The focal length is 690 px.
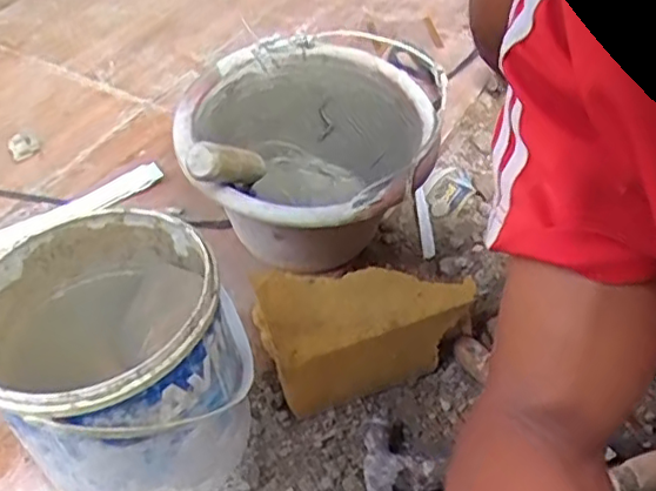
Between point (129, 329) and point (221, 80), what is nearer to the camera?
point (129, 329)

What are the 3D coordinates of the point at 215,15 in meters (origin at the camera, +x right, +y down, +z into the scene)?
(-0.186, -0.381, 1.138)

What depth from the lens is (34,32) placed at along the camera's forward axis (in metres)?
1.10

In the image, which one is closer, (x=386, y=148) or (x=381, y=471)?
(x=381, y=471)

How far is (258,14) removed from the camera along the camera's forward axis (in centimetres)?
109.0

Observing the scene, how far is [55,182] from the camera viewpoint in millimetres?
840

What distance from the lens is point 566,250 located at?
0.972 ft

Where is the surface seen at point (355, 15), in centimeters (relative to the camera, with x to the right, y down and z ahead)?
(4.5, -37.1, 110.7)

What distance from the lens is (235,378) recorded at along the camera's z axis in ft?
1.74

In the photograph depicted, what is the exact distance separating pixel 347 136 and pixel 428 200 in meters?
0.12

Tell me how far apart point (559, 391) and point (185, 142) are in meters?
0.45

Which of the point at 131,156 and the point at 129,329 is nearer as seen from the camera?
the point at 129,329

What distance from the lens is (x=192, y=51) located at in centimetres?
107.0

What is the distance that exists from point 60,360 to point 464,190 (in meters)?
0.48

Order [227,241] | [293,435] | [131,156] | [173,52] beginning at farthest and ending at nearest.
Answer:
[173,52] → [131,156] → [227,241] → [293,435]

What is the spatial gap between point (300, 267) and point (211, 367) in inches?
9.40

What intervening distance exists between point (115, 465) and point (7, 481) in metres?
0.17

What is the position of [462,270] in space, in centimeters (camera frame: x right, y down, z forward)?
(14.1, 2.7, 72.0)

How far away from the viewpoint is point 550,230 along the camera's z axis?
0.30 metres

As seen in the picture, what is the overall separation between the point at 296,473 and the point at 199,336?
0.17 meters

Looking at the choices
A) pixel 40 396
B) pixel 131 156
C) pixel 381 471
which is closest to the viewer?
pixel 40 396

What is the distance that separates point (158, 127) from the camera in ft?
3.06

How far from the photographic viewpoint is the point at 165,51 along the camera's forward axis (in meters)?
1.07
